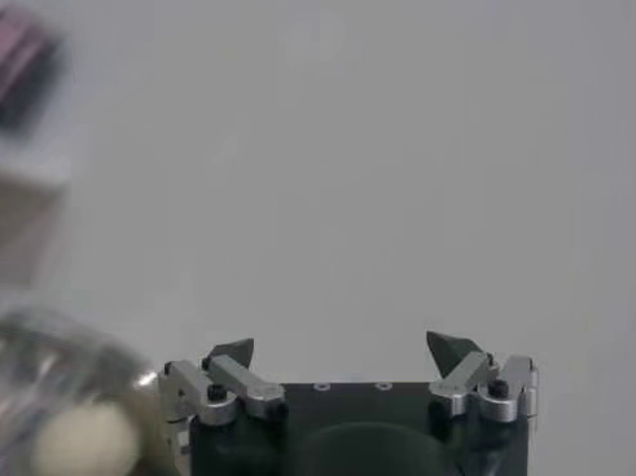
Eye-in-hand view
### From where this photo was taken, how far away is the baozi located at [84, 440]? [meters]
0.339 m

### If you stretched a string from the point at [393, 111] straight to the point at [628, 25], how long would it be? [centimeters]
26.9 cm

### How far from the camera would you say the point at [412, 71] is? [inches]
22.5 in

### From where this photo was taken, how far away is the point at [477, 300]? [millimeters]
468 mm

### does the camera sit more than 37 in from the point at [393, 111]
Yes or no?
no

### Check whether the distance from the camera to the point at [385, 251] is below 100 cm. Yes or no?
yes

